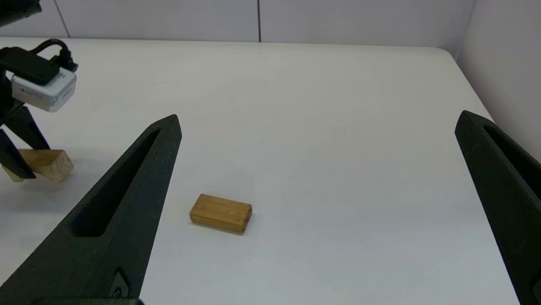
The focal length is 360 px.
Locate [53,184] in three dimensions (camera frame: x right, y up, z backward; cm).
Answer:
(-24.0, -3.5, -40.6)

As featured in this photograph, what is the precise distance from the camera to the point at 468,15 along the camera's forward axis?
579 millimetres

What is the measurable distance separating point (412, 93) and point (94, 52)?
550mm

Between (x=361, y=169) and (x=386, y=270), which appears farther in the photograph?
(x=361, y=169)

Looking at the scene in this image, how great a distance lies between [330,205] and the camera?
0.367 metres

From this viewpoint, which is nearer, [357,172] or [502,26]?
[357,172]

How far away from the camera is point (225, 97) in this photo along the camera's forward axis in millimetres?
522

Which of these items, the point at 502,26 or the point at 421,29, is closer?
the point at 502,26

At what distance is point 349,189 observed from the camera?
38.2 centimetres

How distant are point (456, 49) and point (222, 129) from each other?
0.451m

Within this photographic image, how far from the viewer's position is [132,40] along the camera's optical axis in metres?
0.680

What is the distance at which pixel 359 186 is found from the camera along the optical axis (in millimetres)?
383

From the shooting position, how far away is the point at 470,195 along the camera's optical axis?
1.207 ft

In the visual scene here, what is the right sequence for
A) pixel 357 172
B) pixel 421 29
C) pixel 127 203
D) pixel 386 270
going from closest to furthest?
1. pixel 127 203
2. pixel 386 270
3. pixel 357 172
4. pixel 421 29

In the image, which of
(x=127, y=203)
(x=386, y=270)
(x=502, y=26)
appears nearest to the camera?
(x=127, y=203)

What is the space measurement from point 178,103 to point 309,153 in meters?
0.211

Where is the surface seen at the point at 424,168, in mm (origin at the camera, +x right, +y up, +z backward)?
(175, -18, -400)

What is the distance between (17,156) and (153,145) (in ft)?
1.086

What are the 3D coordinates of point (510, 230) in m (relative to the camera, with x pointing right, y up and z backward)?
(0.060, -0.019, -0.088)

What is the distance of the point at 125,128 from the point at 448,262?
1.336 ft

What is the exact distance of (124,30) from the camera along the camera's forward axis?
0.663m

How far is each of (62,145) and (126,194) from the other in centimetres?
43.3

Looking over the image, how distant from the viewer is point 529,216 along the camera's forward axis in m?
0.081
